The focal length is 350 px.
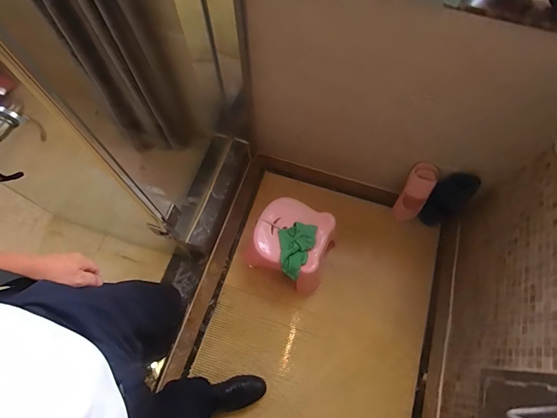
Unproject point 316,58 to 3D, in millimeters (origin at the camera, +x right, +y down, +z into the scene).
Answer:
(122, -474, 1112)

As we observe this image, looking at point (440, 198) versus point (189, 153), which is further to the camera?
point (189, 153)

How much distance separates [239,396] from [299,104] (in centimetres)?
103.3

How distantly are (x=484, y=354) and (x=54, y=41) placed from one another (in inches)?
75.22

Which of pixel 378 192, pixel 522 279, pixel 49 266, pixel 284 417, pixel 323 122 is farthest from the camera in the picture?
pixel 378 192

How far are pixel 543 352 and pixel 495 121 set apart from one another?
27.00 inches

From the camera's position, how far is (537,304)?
903 mm

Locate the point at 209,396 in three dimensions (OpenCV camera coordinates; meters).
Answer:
(-0.219, 0.599, 1.121)

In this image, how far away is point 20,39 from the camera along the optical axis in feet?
4.49

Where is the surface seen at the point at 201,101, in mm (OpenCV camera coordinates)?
(-308, -431, 1416)

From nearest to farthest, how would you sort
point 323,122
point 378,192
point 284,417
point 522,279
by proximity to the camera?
point 522,279
point 284,417
point 323,122
point 378,192

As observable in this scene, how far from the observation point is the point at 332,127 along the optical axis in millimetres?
1394

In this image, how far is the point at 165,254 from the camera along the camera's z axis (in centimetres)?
140.5

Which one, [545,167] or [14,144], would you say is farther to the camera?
[14,144]

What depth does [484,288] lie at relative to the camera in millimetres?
1155

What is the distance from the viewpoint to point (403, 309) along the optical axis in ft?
4.13

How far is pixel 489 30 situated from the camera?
822mm

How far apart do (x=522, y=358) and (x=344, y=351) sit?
1.827ft

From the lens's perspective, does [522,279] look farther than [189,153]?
No

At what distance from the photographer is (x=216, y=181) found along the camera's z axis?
1366mm

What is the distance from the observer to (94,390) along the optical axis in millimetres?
345

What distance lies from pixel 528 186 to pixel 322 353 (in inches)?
34.97

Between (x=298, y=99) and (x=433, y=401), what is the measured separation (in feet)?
3.81
